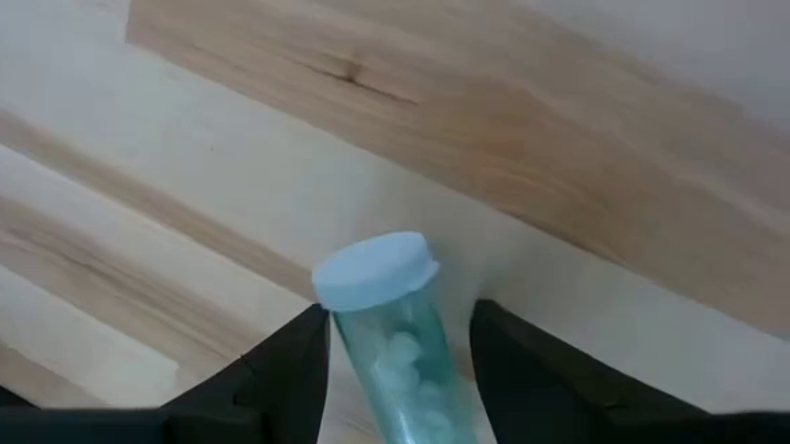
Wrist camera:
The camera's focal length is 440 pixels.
[INFO] the white cap fingertip range: 0.7 inches
